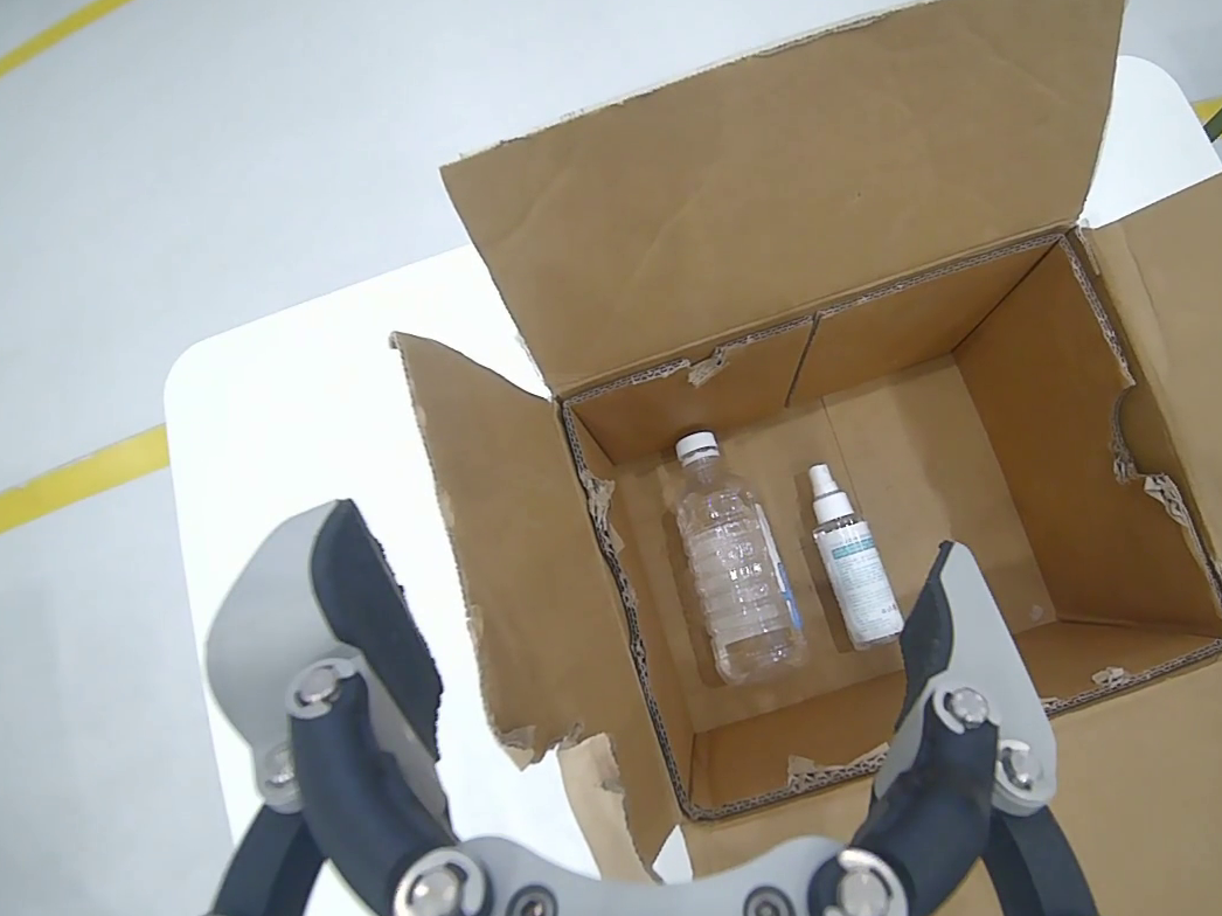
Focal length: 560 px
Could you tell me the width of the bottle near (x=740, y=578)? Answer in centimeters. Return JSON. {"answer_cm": 6.6}
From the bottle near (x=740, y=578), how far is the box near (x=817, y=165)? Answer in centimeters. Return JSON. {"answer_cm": 24.8}
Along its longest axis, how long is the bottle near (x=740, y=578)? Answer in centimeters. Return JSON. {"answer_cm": 18.6}
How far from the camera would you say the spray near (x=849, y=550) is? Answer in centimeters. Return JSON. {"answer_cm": 39.4}
